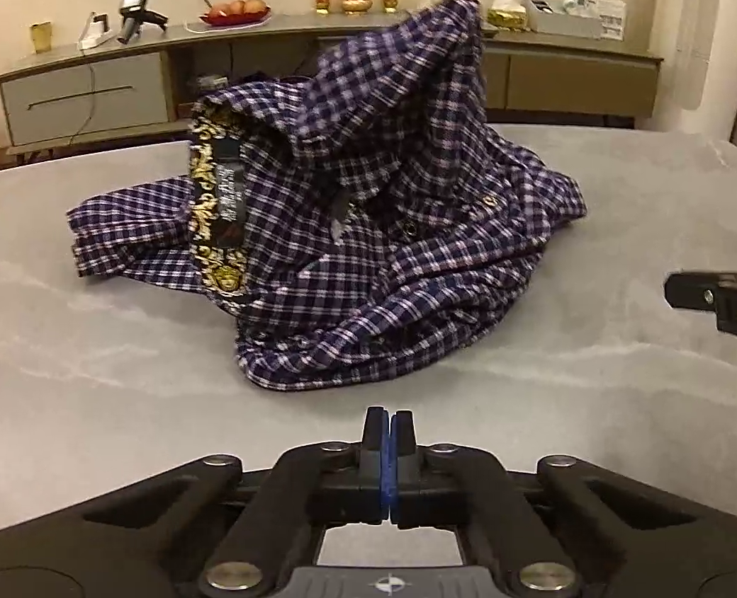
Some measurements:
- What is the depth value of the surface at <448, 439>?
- ~10.7 inches
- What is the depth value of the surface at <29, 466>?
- ~9.8 inches
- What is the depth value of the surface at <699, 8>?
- ~56.1 inches
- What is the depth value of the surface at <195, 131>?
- ~12.9 inches
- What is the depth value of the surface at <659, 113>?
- ~66.9 inches
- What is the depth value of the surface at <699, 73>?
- ~60.0 inches
